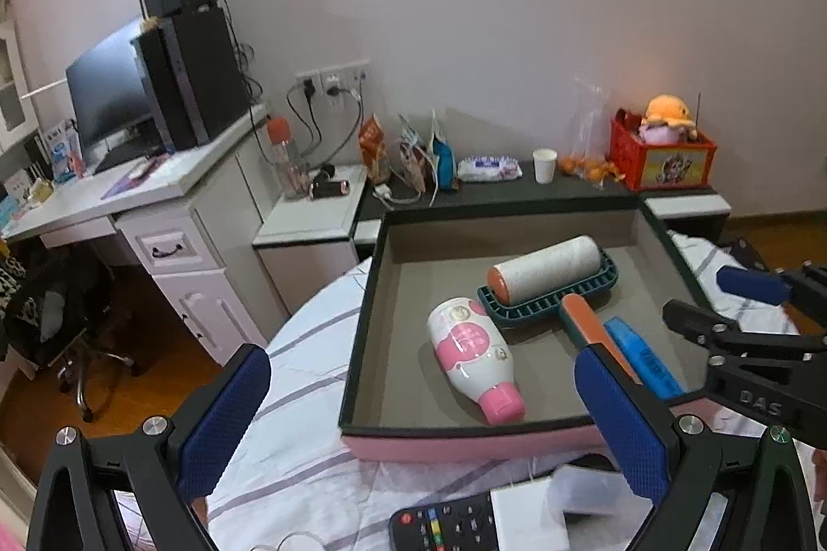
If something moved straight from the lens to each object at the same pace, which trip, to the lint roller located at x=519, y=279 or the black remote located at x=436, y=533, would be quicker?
the black remote
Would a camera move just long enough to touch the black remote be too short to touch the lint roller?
yes
